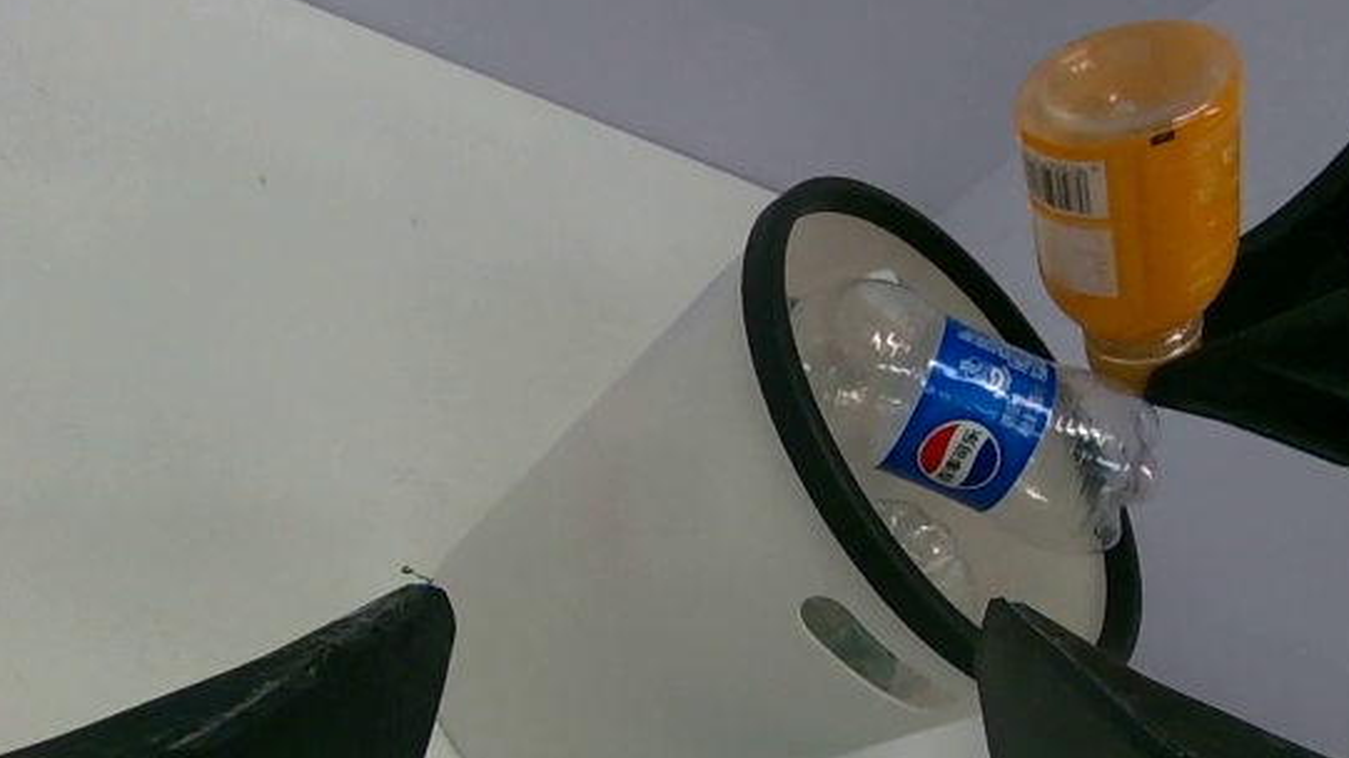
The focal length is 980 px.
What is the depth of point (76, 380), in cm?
37.5
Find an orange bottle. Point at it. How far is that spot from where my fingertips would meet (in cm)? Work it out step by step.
Where the fingertips would meet: pixel (708, 617), depth: about 14.9 cm
Orange bottle: pixel (1133, 110), depth: about 27.8 cm
Forward = object depth - fingertip depth = 27.8 - 14.9 = 12.9 cm
Right of the fingertips: about 11.6 cm
Down from the fingertips: about -13.0 cm
Total distance = sqrt(forward^2 + right^2 + down^2) = sqrt(12.9^2 + 11.6^2 + (-13.0)^2) = 21.7 cm
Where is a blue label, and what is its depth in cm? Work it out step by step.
Position in the image: (983, 412)
Edge pixels: (942, 491), (1009, 347)
Apparent size = sqrt((1009 - 942)^2 + (491 - 347)^2) = 159 px
True size: about 5.2 cm
Depth = focal length * true size / apparent size = 980 * 5.2 / 159 = 32.1 cm
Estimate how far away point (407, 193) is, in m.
0.546
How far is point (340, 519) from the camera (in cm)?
42.7
